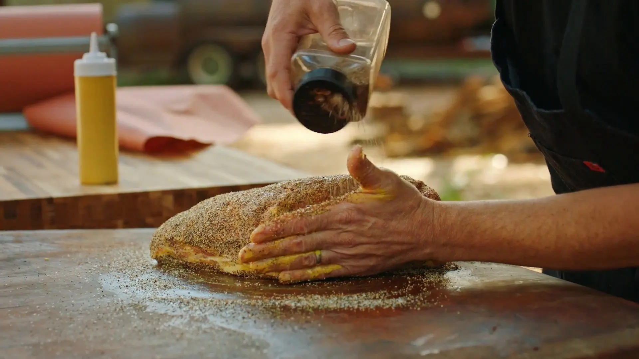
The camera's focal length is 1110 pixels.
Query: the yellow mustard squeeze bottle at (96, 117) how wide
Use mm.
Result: 51 mm
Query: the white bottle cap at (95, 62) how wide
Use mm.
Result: 53 mm
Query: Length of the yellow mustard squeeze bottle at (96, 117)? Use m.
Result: 0.200 m
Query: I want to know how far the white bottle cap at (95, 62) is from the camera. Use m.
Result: 1.452 m
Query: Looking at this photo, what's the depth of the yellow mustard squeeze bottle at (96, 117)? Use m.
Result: 1.463 m
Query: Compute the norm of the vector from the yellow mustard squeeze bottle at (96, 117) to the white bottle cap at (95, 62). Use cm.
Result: 7.2 cm
